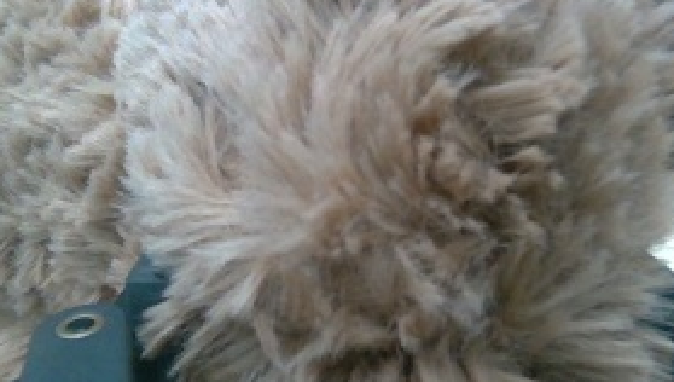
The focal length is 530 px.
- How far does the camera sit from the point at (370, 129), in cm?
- about 6.8 centimeters
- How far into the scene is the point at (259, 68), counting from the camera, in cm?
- about 7.3 centimeters
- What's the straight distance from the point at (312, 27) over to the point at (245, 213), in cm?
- about 2.7 centimeters
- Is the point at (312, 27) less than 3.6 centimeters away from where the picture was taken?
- no
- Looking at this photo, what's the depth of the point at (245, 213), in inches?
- about 2.8 inches
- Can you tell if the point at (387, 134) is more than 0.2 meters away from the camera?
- no
